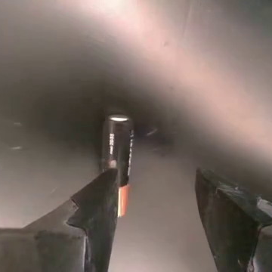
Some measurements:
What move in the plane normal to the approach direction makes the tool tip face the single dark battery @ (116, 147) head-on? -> You'd go 1.7 centimetres left and 1.0 centimetres up.
